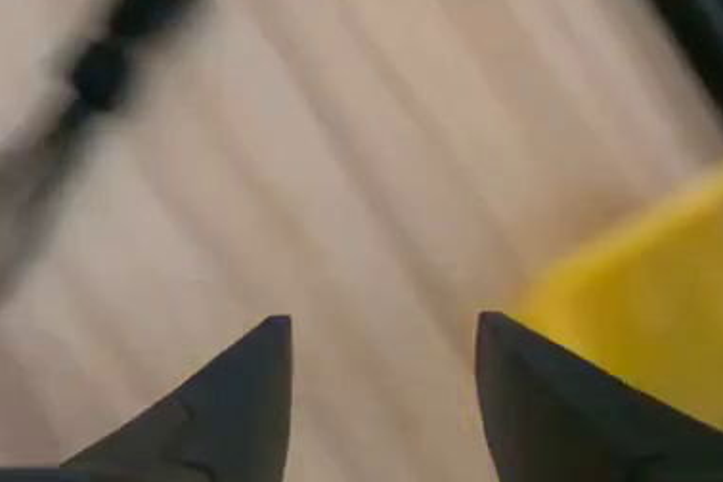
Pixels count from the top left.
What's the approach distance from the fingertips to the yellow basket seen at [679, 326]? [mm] 91 mm.
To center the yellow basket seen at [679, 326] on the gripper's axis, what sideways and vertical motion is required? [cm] Right 10.9 cm, down 4.8 cm.
